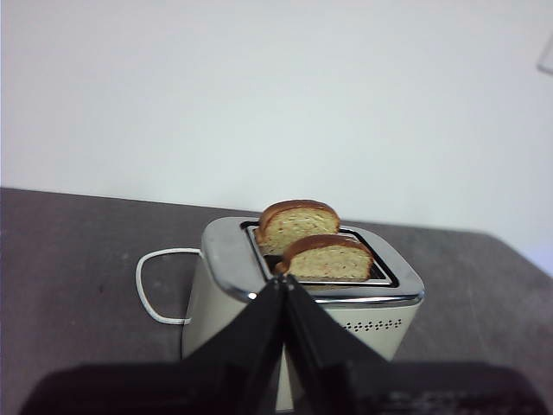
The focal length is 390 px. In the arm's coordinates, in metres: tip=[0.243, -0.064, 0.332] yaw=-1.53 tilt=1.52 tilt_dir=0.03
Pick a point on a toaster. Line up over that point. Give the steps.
Toaster: at (225, 260)
Going straight down, the gripper lands: below the image
Error right in the image ~ -0.025 m
Error up in the image ~ 0.230 m
Image right, in the arm's axes = (cos(yaw), sin(yaw)) = (cos(-1.53), sin(-1.53)) = (0.041, -0.999)
Image up, in the arm's axes = (-sin(yaw), cos(yaw)) = (0.999, 0.041)
Move = error right * image right + error up * image up = -0.025 * (0.041, -0.999) + 0.230 * (0.999, 0.041) = (0.229, 0.034) m
New position = tip + move = (0.243, -0.064) + (0.229, 0.034) = (0.472, -0.030) m
Length of the move = sqrt(0.229**2 + 0.034**2) = 0.232 m
Lined up to begin with (within 0.02 m)? 0.232 >= 0.02, so no
